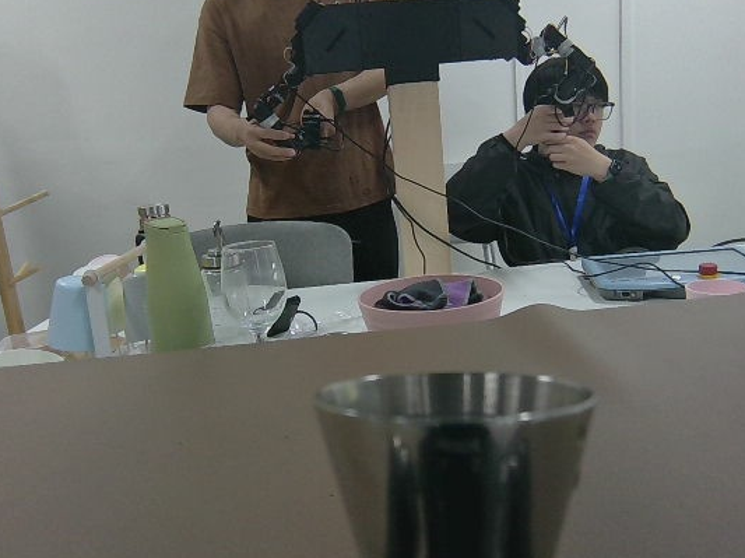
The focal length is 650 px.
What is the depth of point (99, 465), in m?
0.456
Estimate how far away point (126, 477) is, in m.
0.435
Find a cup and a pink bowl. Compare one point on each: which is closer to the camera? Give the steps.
Cup: pixel (454, 465), depth: about 14.5 cm
Pink bowl: pixel (485, 285), depth: about 91.3 cm
Depths: 14.5 < 91.3
Closer to the camera: cup
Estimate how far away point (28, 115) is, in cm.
242.7
